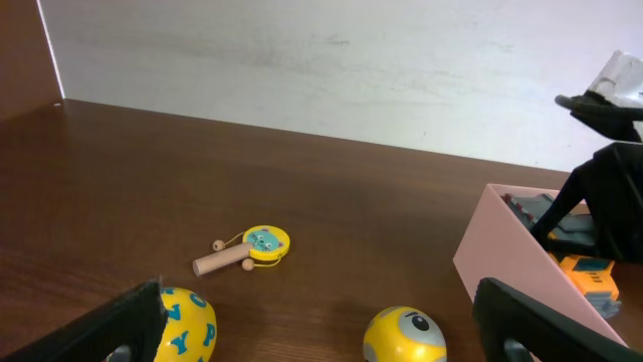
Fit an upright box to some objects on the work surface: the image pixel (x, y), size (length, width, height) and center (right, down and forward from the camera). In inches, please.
wooden rattle drum: [264, 245]; [3.8, 1.7, 0.7]; [-3.1, 2.8, 13.0] in

